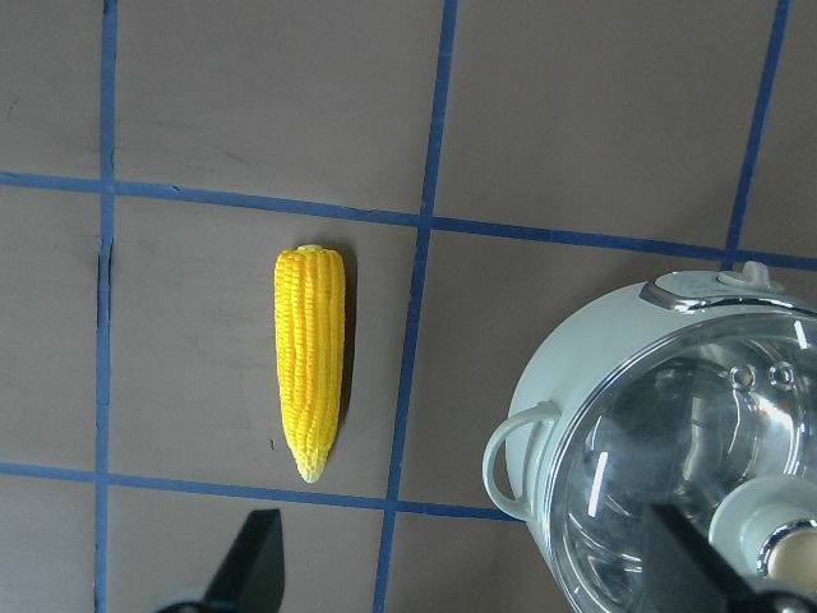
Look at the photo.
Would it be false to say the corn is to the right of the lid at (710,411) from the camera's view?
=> yes
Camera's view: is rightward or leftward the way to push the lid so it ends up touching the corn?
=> leftward
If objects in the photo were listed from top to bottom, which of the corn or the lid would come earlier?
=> the corn
